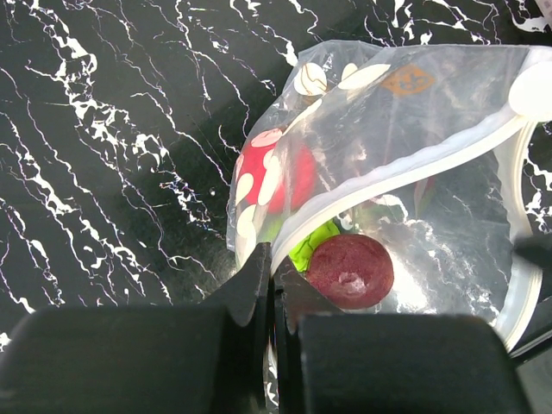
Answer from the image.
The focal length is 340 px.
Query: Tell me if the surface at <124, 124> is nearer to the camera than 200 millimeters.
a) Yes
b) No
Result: b
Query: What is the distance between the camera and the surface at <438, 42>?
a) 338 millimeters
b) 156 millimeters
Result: a
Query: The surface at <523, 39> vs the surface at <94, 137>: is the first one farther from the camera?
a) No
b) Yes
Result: a
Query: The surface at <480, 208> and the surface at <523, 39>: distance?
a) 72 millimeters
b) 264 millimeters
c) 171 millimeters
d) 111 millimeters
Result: c
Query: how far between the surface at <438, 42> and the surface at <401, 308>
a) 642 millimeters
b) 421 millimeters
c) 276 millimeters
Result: c
